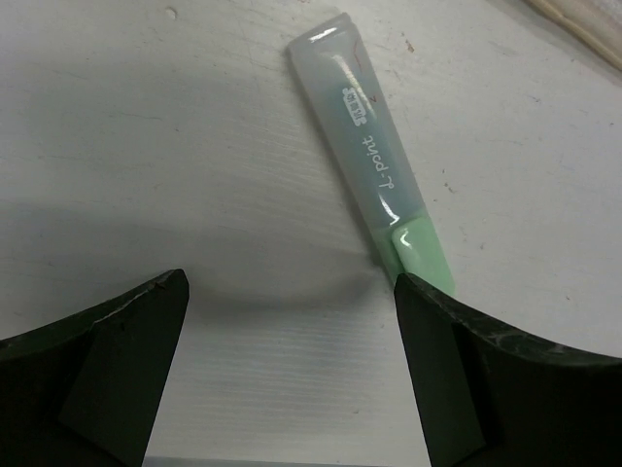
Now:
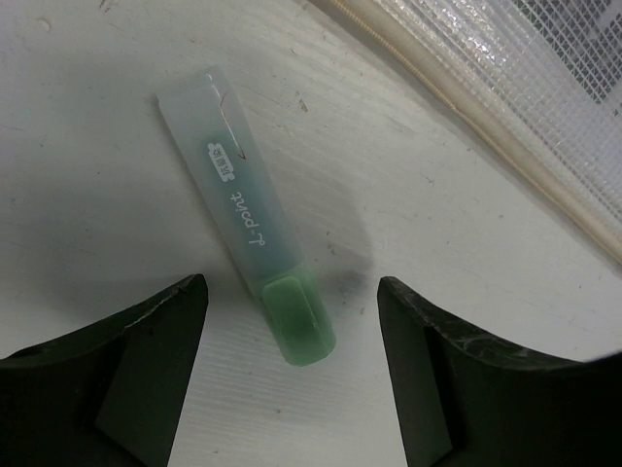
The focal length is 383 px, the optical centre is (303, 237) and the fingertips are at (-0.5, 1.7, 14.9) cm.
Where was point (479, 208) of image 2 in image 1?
[588, 120]
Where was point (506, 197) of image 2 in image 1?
[615, 102]
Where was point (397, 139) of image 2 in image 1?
[501, 63]
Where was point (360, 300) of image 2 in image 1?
[479, 235]
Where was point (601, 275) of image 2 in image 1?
out of view
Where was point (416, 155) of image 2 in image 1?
[521, 76]
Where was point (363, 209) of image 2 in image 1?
[475, 141]
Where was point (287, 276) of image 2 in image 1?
[412, 218]
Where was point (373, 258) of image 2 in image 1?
[488, 190]
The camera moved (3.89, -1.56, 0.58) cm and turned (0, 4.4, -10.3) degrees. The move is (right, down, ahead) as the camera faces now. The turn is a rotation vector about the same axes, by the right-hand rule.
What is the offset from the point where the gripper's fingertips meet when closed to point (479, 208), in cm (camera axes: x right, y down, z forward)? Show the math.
In image 1: (588, 120)
Lens distortion: small
With the camera's turn undone = (588, 120) rotated by (0, -4.4, 10.3) degrees = (560, 174)
Disparity in x = 560 - 479 = 81 px
Pixels from centre = 560 - 303 = 257 px
Depth = (focal length · move right - pixels from centre · move ahead) / disparity = (383 · 3.89 - 257 · 0.58) / 81 = (1489.87 - 149.06) / 81 = 1340.81 / 81 = 16.6 cm
Right of the camera = (x - centre x) · depth / focal length = (479 - 303) · 16.6 / 383 = 7.6 cm
Down from the camera = (y - centre y) · depth / focal length = (208 - 237) · 16.6 / 383 = -1.3 cm
From the fingertips = (right, down, depth) - fingertips = (7.6, -1.3, 16.6) - (-0.5, 1.7, 14.9) = (8.1, -3.0, 1.7) cm
Is that point where the fingertips would close? no
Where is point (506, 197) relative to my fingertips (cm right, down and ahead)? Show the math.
In image 1: (615, 102)
Lens distortion: small
With the camera's turn undone = (615, 102) rotated by (0, -4.4, 10.3) degrees = (586, 162)
Disparity in x = 586 - 506 = 80 px
Pixels from centre = 586 - 303 = 283 px
Depth = (focal length · move right - pixels from centre · move ahead) / disparity = (383 · 3.89 - 283 · 0.58) / 80 = (1489.87 - 164.14) / 80 = 1325.73 / 80 = 16.6 cm
Right of the camera = (x - centre x) · depth / focal length = (506 - 303) · 16.6 / 383 = 8.8 cm
Down from the camera = (y - centre y) · depth / focal length = (197 - 237) · 16.6 / 383 = -1.7 cm
From the fingertips = (right, down, depth) - fingertips = (8.8, -1.7, 16.6) - (-0.5, 1.7, 14.9) = (9.3, -3.4, 1.7) cm
Is that point where the fingertips would close? no
